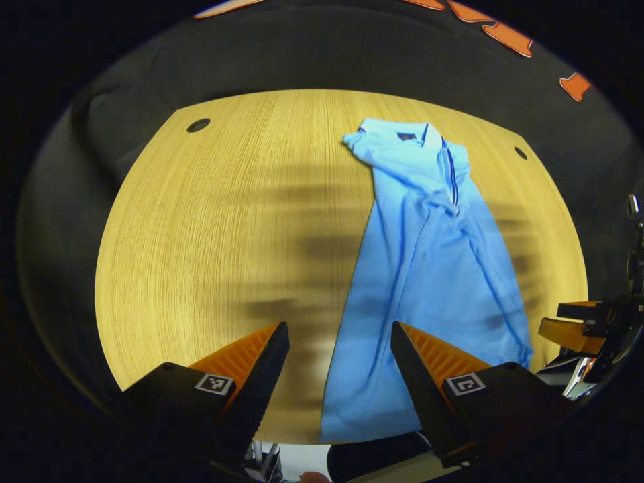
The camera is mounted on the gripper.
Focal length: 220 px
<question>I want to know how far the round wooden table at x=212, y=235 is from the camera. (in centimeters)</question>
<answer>26.2 centimeters</answer>
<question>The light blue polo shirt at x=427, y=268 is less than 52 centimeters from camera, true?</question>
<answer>yes</answer>
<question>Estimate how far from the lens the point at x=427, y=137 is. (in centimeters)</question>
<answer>34.0 centimeters</answer>
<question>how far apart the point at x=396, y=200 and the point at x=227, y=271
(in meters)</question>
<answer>0.249 meters</answer>
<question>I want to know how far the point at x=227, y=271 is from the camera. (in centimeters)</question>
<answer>24.4 centimeters</answer>
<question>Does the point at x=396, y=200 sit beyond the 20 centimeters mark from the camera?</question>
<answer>yes</answer>
